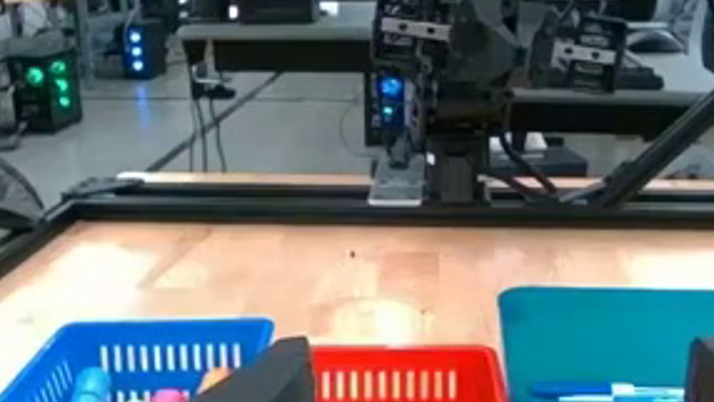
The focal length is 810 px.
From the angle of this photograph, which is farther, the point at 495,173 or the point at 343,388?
the point at 495,173

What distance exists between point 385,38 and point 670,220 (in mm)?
343

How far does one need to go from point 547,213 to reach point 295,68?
0.509 metres

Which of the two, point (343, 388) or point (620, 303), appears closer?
point (343, 388)

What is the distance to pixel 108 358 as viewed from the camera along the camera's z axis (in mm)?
426

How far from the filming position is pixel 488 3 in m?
0.547

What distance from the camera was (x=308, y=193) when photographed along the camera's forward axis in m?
0.812

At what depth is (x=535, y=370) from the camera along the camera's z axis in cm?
45.5

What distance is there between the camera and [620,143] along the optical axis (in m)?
1.059

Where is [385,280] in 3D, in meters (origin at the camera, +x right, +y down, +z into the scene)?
(0.023, 0.062, 0.626)

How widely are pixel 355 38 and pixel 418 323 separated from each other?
0.622m

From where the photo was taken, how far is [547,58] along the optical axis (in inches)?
21.68

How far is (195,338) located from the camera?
42.3 cm

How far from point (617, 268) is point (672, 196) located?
170 millimetres

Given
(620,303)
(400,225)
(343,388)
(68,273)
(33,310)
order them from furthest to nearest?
(400,225)
(68,273)
(33,310)
(620,303)
(343,388)

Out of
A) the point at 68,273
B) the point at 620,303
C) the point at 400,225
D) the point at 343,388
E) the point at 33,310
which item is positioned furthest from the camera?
the point at 400,225

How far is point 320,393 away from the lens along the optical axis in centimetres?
39.8

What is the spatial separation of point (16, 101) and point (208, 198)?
3910 millimetres

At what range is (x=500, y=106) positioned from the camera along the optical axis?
716mm

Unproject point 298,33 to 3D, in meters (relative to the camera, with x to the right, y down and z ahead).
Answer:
(-0.078, -0.229, 1.128)

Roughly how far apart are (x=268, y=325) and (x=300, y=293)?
18.9cm

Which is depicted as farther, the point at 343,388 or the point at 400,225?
the point at 400,225

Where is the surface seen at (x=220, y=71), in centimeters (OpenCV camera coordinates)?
(-19.1, -18.4, 117.6)
